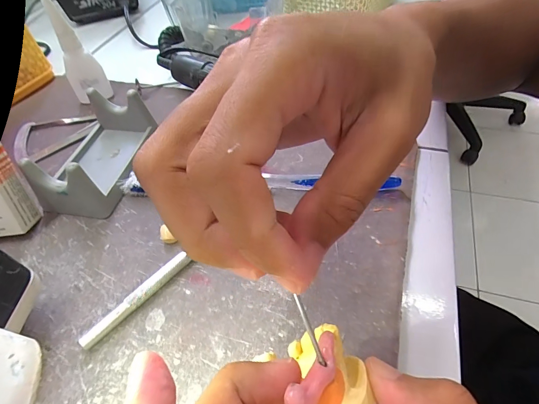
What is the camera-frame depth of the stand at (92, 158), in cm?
24.7
